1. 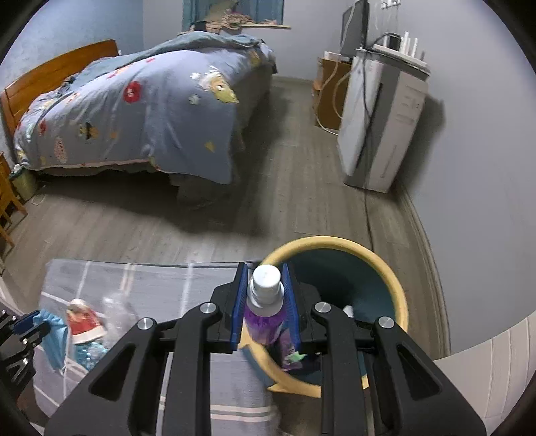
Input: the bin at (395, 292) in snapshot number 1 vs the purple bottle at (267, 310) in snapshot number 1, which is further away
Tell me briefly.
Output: The bin is further.
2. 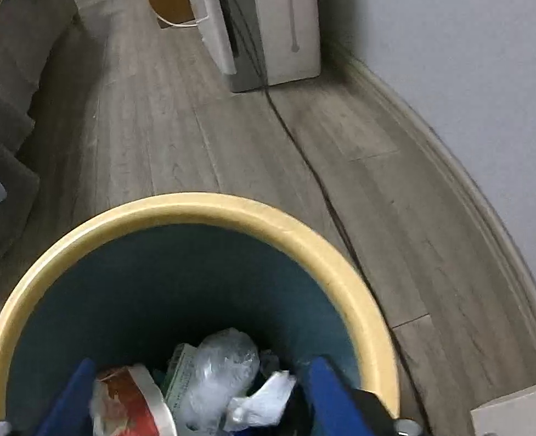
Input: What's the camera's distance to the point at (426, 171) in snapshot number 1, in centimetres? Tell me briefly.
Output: It's 61.1 cm away.
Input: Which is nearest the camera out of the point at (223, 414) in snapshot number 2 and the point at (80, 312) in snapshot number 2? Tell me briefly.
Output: The closer one is the point at (80, 312) in snapshot number 2.
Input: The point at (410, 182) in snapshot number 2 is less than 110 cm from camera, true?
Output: Yes.
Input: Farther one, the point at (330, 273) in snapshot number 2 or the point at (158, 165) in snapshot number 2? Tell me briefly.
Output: The point at (158, 165) in snapshot number 2, I'd say.
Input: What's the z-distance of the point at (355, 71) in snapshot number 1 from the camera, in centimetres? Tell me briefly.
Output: Estimated at 68.8 cm.
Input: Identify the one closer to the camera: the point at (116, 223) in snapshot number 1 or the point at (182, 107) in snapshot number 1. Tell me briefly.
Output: The point at (182, 107) in snapshot number 1, I think.
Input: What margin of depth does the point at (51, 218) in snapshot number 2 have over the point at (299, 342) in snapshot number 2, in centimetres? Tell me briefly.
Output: That's about 30.5 cm.
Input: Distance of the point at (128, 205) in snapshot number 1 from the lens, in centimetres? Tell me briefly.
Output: That's 73.7 cm.
